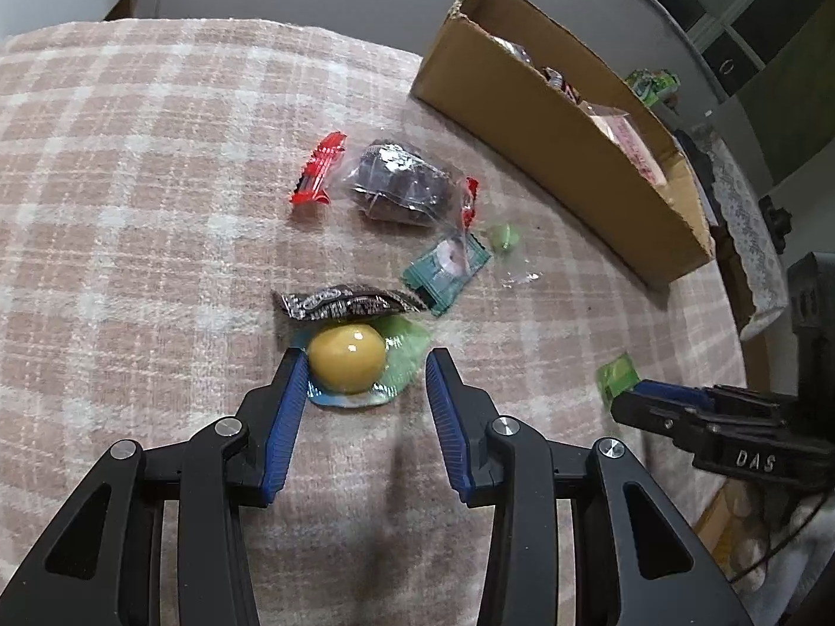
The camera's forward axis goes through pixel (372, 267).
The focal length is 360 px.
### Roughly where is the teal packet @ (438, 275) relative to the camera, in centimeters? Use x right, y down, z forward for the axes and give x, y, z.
3.1, 0.5, 15.6

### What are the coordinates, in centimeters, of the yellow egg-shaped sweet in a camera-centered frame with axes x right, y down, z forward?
-0.7, 3.0, 11.6

